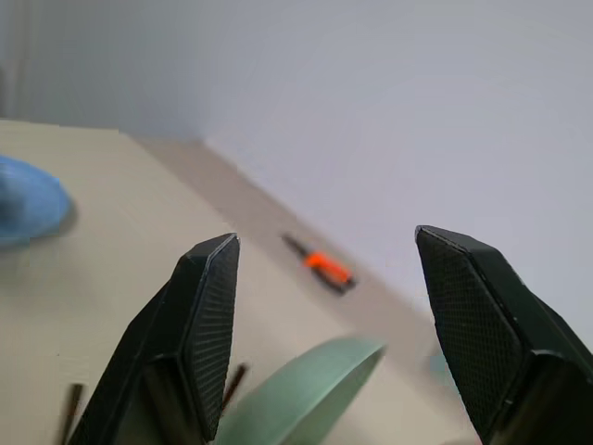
far object point 296,298 vs point 132,330 = point 296,298
distant one of point 145,329, point 48,241 = point 48,241
point 478,340 depth value (inches) = 3
Euclidean point 48,241–point 145,324 (inches) = 17
